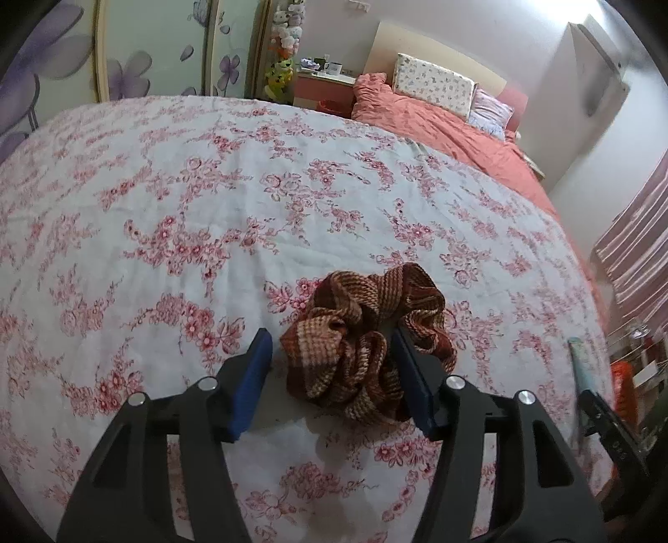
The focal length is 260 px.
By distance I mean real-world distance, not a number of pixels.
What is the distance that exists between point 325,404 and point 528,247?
0.989 ft

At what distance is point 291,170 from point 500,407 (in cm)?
21.7

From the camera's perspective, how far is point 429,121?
123.6 cm

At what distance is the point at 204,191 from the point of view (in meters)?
0.17

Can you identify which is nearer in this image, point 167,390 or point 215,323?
point 167,390

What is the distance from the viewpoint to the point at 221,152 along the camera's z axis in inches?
8.02

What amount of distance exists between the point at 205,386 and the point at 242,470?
55 millimetres

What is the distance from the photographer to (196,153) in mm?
197

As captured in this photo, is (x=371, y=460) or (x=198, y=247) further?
(x=198, y=247)

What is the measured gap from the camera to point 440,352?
0.356 feet

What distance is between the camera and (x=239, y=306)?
0.430 ft

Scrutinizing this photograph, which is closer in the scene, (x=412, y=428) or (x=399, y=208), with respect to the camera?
(x=412, y=428)

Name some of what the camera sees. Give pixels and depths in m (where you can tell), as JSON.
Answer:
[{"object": "flowered cloth", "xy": [209, 209], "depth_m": 0.163}, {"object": "blue tube", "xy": [583, 364]}, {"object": "brown plaid scrunchie", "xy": [368, 338], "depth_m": 0.104}]

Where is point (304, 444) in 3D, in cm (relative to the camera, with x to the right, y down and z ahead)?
(-1.3, 7.9, 10.0)

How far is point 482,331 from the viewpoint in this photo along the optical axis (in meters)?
0.16

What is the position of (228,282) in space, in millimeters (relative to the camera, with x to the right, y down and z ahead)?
(-59, 5, 137)

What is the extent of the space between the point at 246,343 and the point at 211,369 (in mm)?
23

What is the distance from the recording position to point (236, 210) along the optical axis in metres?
0.17
